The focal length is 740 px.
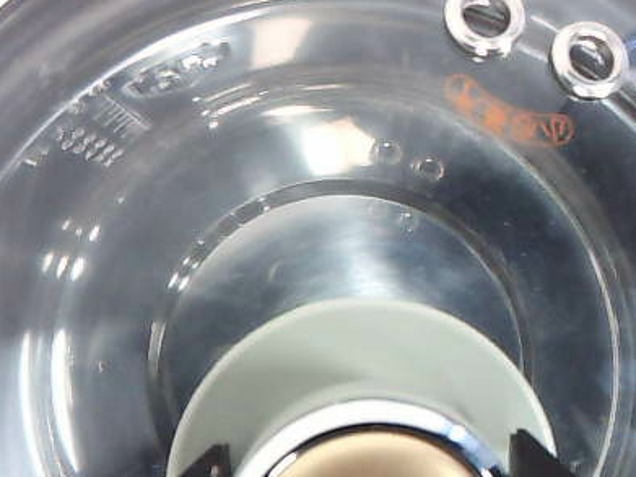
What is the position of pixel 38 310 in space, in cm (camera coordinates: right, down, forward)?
(-8.2, 2.1, 22.6)

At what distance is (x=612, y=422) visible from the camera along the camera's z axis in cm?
24.8

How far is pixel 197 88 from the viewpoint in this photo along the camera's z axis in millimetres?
209

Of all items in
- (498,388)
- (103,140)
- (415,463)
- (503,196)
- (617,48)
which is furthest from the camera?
(503,196)

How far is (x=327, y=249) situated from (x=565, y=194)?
8.6cm

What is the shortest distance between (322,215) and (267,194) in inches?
0.85

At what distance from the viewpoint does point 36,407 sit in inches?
9.11

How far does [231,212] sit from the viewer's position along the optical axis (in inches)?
10.38

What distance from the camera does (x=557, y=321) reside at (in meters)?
0.260

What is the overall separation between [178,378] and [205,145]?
0.087 metres

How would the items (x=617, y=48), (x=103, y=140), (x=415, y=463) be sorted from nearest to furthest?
(x=415, y=463) → (x=617, y=48) → (x=103, y=140)

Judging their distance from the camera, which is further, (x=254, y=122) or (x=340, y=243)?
(x=340, y=243)

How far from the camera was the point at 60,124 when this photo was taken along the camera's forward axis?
0.633ft

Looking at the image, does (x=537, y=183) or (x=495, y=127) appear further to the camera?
(x=537, y=183)

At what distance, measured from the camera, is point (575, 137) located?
0.199 meters

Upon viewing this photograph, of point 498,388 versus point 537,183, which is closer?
point 498,388

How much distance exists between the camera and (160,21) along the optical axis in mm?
179

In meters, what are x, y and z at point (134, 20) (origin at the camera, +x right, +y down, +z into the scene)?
(-0.041, -0.049, 0.177)

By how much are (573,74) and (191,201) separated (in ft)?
0.432

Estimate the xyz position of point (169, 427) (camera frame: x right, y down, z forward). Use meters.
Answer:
(-0.053, 0.068, 0.267)

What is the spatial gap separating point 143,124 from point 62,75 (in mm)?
36

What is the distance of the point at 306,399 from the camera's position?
0.115 meters

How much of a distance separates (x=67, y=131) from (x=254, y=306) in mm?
99
